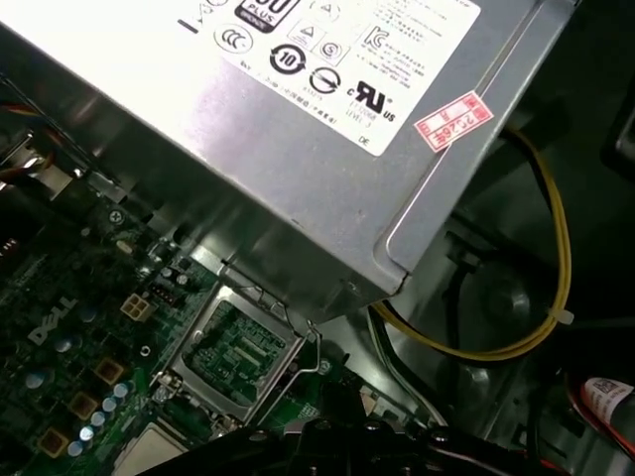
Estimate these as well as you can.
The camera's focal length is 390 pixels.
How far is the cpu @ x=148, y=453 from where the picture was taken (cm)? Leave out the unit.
17.5
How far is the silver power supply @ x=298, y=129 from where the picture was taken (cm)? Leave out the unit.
7.1
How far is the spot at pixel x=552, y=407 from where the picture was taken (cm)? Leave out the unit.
20.7
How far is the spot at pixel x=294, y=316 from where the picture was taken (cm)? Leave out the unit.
19.8
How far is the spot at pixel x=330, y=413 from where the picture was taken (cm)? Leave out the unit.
11.9
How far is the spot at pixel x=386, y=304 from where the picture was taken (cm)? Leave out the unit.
18.6
